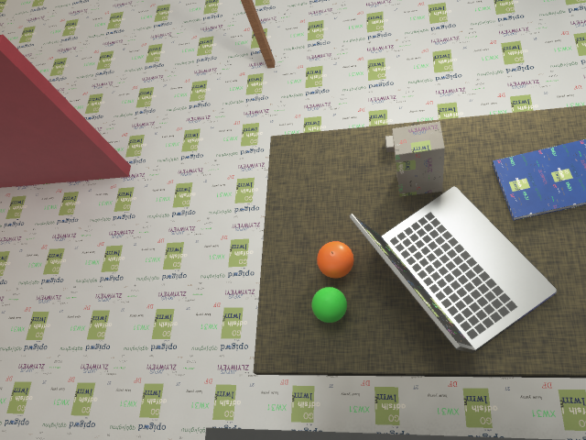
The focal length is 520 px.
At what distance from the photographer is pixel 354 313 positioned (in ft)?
3.585

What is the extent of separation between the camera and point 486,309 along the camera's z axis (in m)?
1.023

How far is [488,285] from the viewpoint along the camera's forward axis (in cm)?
104.2

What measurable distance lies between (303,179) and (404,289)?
1.192 ft

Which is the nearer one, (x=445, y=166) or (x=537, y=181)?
(x=537, y=181)

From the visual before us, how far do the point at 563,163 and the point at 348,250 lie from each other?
1.635 ft

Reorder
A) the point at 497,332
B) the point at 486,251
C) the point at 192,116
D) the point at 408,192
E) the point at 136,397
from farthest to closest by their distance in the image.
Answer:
1. the point at 192,116
2. the point at 136,397
3. the point at 408,192
4. the point at 486,251
5. the point at 497,332

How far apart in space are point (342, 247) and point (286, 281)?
0.521 feet

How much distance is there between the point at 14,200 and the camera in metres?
2.454

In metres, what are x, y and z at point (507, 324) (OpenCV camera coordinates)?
(0.414, 0.202, 1.003)

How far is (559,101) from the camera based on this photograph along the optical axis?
202.2 cm

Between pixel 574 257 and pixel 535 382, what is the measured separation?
0.756 m

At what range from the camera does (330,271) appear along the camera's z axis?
1086mm

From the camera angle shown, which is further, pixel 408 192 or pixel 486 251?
pixel 408 192

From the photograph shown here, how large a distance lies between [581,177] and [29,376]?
79.51 inches

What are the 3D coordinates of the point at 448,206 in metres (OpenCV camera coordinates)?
(0.338, -0.029, 1.134)

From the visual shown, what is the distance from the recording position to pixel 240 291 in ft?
6.523

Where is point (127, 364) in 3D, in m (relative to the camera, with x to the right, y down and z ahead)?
(-0.625, 0.545, 1.967)

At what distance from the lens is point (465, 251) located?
1.082m

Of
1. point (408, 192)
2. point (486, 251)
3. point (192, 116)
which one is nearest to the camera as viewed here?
point (486, 251)

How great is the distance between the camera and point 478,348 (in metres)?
0.998

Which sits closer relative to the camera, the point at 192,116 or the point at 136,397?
the point at 136,397

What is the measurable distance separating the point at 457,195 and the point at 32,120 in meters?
1.628
